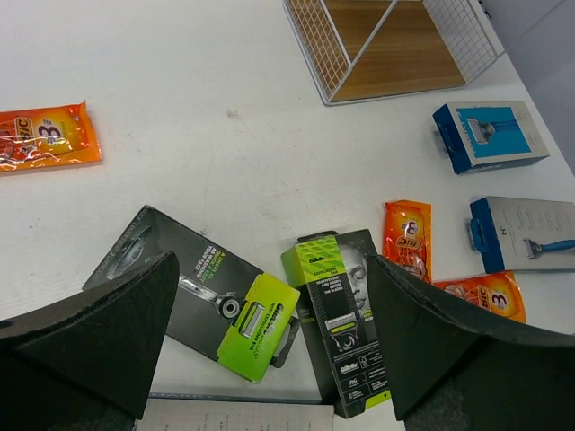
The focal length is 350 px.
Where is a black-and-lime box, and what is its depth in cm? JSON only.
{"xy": [232, 310], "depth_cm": 34.0}
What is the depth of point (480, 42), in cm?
69.2
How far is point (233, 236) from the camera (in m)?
0.419
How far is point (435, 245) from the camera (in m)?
0.507
